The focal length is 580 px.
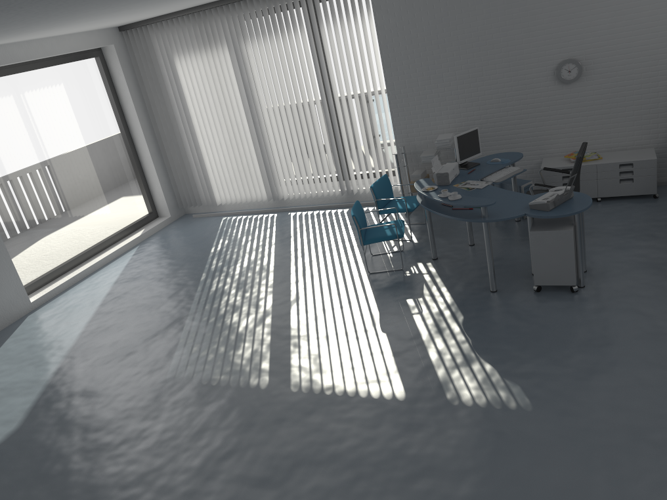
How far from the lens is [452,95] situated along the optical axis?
7.53 metres

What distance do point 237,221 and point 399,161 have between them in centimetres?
281

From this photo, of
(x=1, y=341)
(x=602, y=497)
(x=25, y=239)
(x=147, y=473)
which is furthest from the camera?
(x=25, y=239)

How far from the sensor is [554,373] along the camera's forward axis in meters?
4.23

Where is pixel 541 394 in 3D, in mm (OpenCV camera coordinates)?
(1442, 1005, 4045)

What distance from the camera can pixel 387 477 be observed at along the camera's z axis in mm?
3638

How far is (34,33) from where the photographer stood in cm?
676

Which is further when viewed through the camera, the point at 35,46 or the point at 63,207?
the point at 63,207

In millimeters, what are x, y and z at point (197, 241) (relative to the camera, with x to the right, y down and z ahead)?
(-2052, -124, 8762)

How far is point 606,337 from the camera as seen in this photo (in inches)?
177

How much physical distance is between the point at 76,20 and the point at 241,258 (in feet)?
11.0

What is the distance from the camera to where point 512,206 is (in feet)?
17.5

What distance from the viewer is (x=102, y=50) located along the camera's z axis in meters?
9.09

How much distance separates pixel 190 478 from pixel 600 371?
2.97 meters

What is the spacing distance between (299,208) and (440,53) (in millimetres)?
3174

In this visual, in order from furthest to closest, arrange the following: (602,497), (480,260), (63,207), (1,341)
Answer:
1. (63,207)
2. (1,341)
3. (480,260)
4. (602,497)

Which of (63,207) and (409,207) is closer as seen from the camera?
(409,207)

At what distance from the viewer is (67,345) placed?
6369mm

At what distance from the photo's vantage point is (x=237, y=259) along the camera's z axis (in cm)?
771

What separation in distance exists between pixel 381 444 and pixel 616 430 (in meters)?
1.47

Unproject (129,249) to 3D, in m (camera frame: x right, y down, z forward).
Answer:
(-3.21, -0.02, 9.12)

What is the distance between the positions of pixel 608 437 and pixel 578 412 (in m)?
0.27
